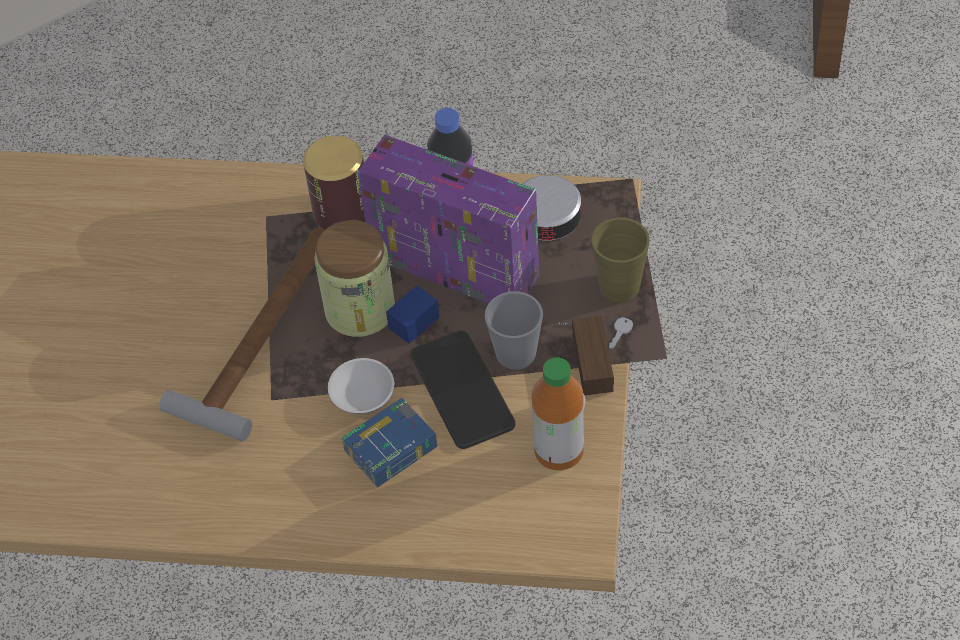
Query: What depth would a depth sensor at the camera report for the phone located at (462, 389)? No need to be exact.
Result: 2.1m
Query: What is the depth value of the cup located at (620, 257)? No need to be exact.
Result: 2.2m
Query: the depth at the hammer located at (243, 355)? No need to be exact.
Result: 2.2m
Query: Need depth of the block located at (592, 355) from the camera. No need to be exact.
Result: 2.1m
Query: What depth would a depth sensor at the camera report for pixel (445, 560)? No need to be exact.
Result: 2.0m
